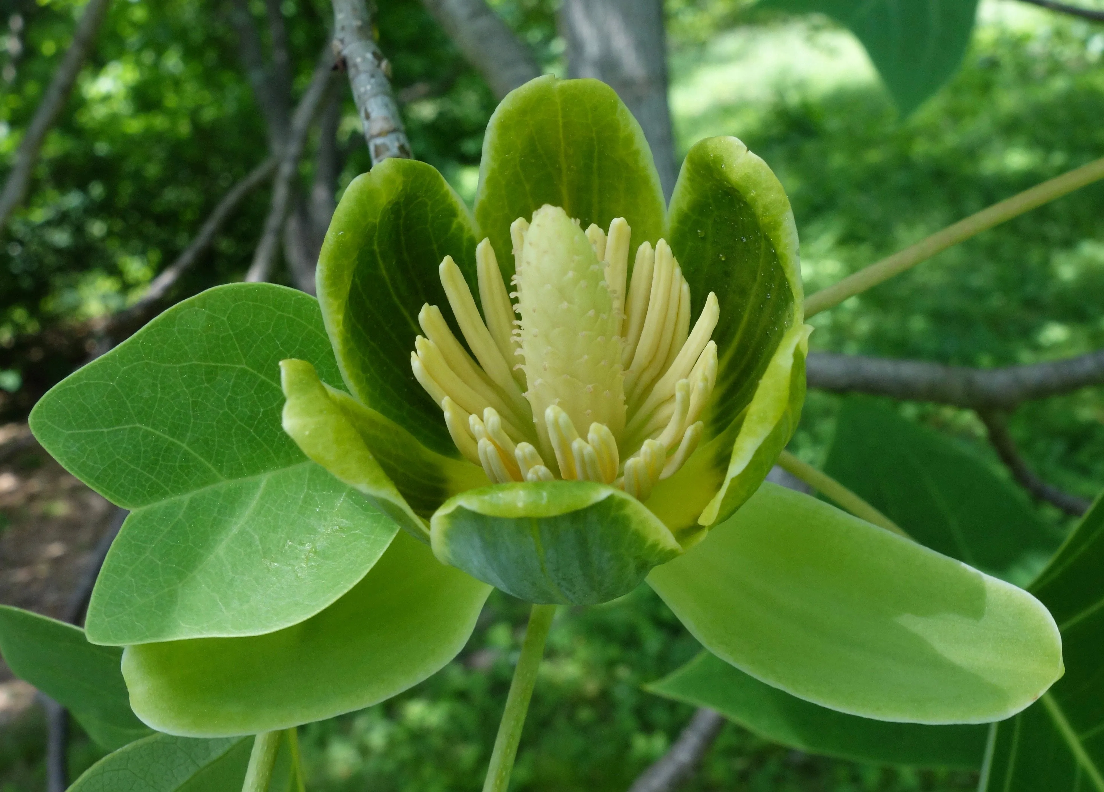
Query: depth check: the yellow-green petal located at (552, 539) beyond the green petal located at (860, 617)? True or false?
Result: False.
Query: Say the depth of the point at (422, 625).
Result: 0.173 metres.
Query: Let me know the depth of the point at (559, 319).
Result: 0.172 metres.
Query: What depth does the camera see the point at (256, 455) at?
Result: 0.175 metres.
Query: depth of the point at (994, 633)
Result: 0.168 metres.
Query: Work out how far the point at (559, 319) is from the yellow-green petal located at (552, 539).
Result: 0.035 metres.
